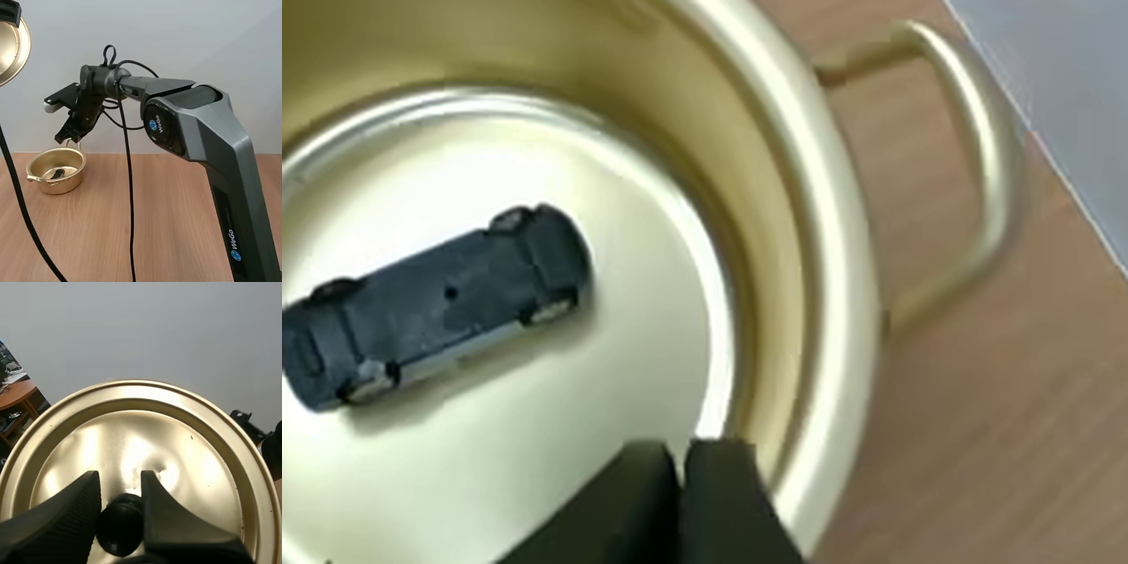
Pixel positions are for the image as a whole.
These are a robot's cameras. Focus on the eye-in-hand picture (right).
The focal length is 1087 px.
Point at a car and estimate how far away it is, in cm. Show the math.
Location: (437, 300)
Opposite edges: (284, 369), (583, 247)
Size in pixels = √((583 − 284)² + (369 − 247)²) = 323 px
Real size ≈ 6.8 cm
Depth = focal length × real size ÷ size in pixels = 1087 × 6.8 ÷ 323 = 22.9 cm
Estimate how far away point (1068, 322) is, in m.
0.272
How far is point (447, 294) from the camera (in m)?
0.240
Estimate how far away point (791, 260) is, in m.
0.197
